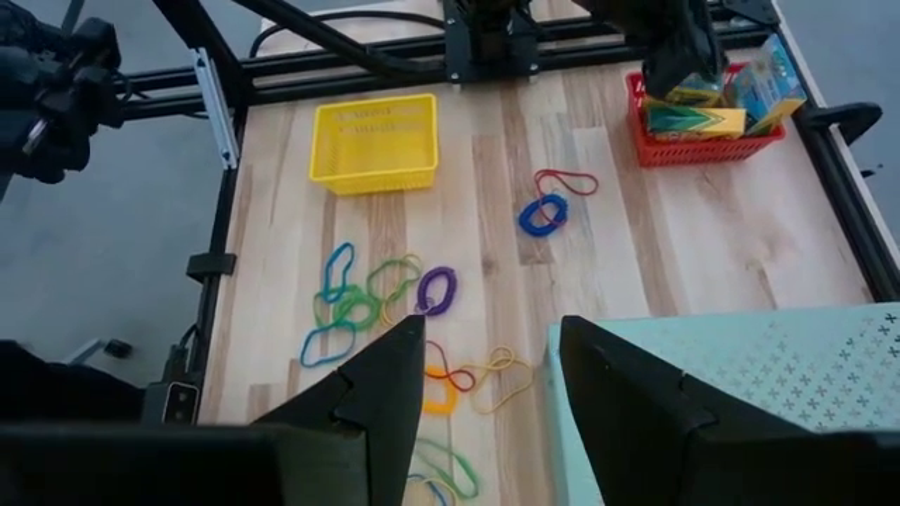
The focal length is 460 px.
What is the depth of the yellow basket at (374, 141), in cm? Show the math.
Actual size ≈ 12.0 cm
Edge pixels: (369, 99), (377, 193)
Apparent size = √((377 - 369)² + (193 - 99)²) = 94 px
Depth = focal length × actual size / apparent size = 460 × 12.0 / 94 = 58.7 cm
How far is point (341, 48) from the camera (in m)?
0.587
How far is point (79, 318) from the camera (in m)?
1.509
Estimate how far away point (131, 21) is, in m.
2.109
